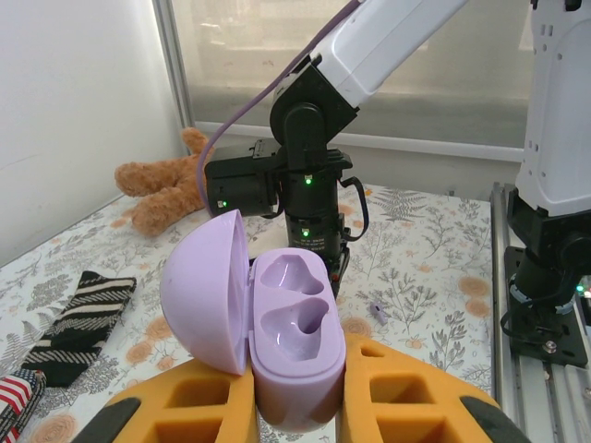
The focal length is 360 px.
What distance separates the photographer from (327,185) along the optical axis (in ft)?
1.154

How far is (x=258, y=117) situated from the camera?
0.924 meters

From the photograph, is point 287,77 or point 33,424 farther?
point 33,424

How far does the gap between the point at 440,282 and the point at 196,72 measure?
0.777 metres

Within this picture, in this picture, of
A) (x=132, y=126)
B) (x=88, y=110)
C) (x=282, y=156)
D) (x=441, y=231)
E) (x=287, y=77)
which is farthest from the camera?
(x=132, y=126)

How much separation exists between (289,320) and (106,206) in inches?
29.67

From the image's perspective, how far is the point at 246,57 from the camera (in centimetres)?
85.8

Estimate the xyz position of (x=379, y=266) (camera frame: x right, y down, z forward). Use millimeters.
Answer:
(128, 65, 532)

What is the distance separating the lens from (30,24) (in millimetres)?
606

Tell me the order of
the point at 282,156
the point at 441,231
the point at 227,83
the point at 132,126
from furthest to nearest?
the point at 227,83
the point at 132,126
the point at 441,231
the point at 282,156

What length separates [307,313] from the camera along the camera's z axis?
0.292ft

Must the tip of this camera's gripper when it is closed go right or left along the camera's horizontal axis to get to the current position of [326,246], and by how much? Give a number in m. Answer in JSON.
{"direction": "right", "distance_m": 0.034}

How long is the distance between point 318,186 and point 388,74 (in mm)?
115

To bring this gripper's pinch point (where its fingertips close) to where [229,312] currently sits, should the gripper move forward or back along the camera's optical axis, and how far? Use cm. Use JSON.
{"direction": "back", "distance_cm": 2.4}

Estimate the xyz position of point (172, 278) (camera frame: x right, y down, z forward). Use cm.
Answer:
(-2.4, 1.1, 7.3)

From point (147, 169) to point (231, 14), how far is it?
1.415ft

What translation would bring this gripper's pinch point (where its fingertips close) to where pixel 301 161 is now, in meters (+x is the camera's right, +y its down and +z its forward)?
(0.007, -0.089, 0.237)

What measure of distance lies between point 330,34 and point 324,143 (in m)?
0.089

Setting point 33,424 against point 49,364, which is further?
point 49,364

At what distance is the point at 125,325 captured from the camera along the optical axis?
1.507 ft

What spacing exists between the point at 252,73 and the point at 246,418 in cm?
90.3

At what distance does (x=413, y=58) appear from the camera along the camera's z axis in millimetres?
718

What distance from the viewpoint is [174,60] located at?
85.3 cm

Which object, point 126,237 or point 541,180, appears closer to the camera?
point 541,180

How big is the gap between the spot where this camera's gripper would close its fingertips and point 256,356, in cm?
2.1

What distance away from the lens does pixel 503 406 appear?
59 millimetres

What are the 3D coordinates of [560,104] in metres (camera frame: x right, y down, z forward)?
(0.227, -0.099, 0.305)
